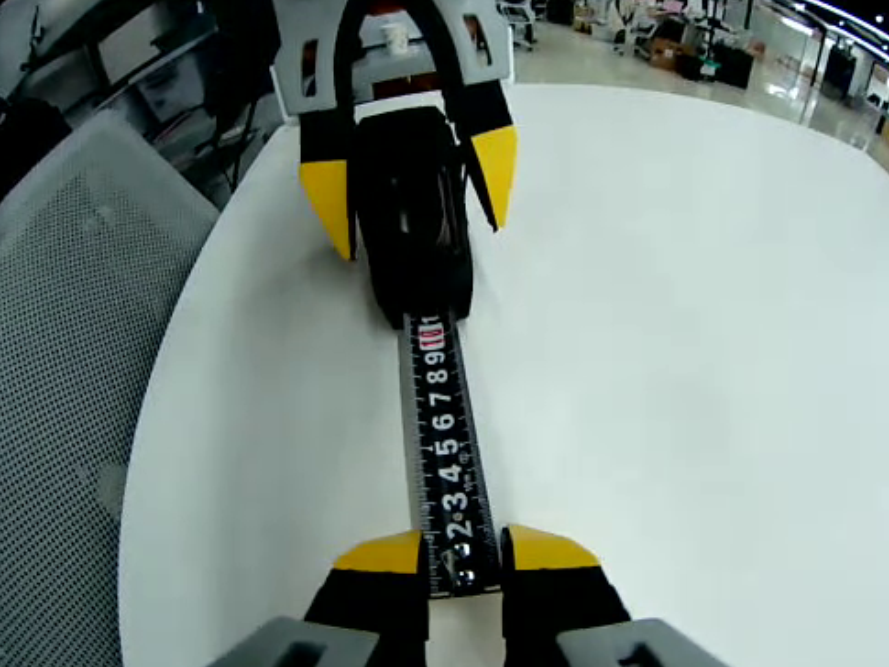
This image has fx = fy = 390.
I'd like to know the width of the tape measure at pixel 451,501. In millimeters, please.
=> Looks like 24 millimeters.
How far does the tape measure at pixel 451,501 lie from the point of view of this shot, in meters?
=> Depth: 0.120 meters.
